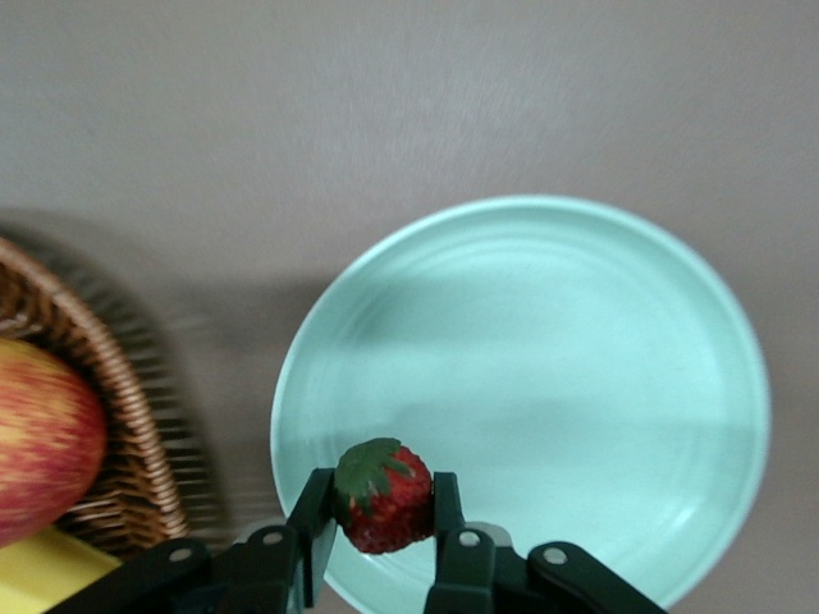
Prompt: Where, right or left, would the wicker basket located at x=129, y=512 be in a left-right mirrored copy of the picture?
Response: right

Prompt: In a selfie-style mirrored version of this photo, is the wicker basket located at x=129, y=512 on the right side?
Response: yes

